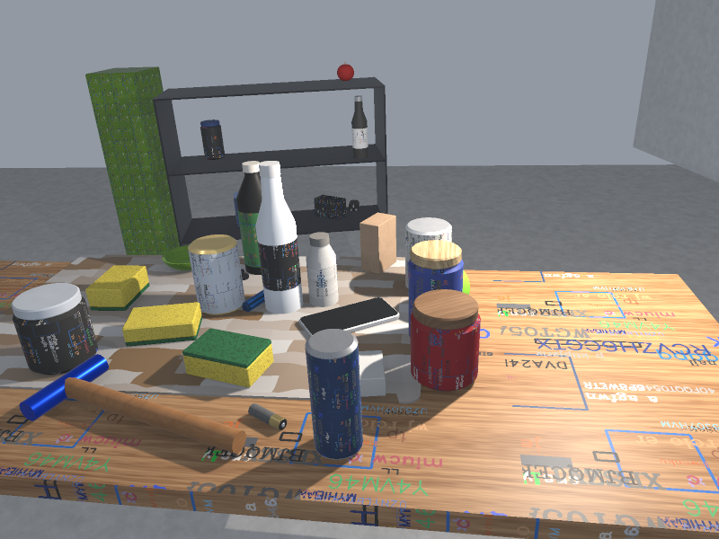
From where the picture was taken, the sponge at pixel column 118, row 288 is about 91.9 cm away.
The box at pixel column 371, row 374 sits 70.2 cm from the camera.
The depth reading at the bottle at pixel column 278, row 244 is 85.4 cm.
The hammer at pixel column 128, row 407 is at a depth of 67.0 cm.
